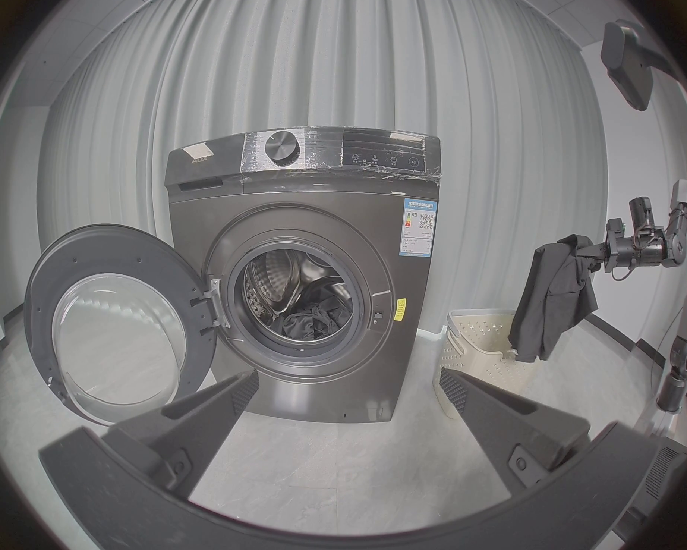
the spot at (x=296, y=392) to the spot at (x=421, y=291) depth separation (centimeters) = 12
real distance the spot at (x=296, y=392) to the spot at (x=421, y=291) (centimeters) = 46
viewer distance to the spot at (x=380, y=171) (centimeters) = 31
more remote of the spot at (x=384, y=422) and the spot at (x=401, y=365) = spot at (x=384, y=422)
